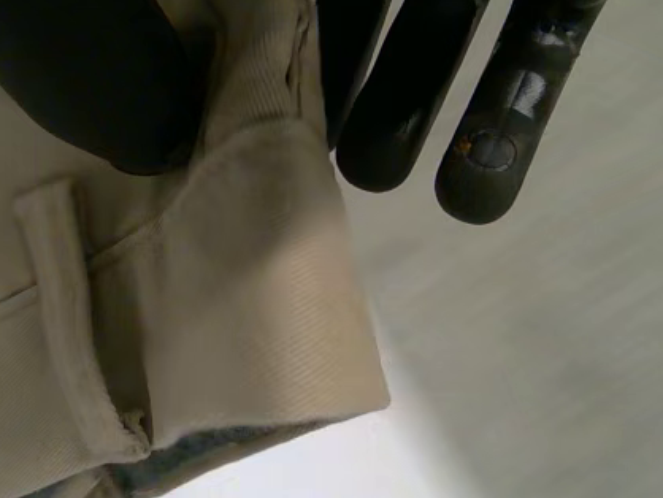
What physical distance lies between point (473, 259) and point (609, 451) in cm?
21.2

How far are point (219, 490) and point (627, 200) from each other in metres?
0.43

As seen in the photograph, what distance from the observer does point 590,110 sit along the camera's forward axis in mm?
565

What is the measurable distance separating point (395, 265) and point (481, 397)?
0.510 feet

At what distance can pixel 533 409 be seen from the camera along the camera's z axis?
632 mm

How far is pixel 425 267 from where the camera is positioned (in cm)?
65.3

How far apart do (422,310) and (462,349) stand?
5.5 cm

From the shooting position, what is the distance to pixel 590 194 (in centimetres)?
57.7

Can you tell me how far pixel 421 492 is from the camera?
18.46 inches

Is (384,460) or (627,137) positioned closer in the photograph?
(384,460)

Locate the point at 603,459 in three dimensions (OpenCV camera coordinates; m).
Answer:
(0.252, 0.194, 0.613)

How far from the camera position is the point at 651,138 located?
550mm

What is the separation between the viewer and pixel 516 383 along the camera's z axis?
63.5 cm

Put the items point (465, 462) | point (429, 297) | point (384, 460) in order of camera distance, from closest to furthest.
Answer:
1. point (384, 460)
2. point (465, 462)
3. point (429, 297)

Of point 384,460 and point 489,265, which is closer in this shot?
point 384,460

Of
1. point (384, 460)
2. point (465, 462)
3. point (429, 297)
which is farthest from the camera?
point (429, 297)

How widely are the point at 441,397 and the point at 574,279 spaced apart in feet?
0.54

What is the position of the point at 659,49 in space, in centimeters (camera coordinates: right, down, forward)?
(27.6, -16.9, 53.5)

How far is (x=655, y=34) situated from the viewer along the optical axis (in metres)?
0.53

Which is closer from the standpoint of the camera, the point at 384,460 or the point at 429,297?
the point at 384,460

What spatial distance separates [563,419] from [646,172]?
24.3 centimetres

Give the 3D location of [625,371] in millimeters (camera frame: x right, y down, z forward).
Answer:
(264, 110, 592)

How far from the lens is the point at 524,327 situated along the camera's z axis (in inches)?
24.50
